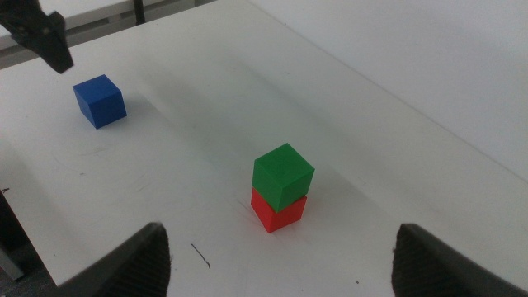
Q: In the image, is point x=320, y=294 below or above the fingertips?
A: Point x=320, y=294 appears below the fingertips in the image.
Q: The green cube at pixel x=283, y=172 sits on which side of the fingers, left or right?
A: To reach the green cube at pixel x=283, y=172, the hand has to go right.
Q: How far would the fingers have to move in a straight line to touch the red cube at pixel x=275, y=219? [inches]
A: The distance from the fingertips to the red cube at pixel x=275, y=219 is 13.6 in.
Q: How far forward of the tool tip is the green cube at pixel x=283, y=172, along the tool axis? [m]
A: Looking down the gripper's axis, the fingertips are behind the green cube at pixel x=283, y=172 by 0.284 m.
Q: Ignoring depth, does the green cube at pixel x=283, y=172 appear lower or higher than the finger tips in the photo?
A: In the photo, the green cube at pixel x=283, y=172 appears higher than the finger tips.
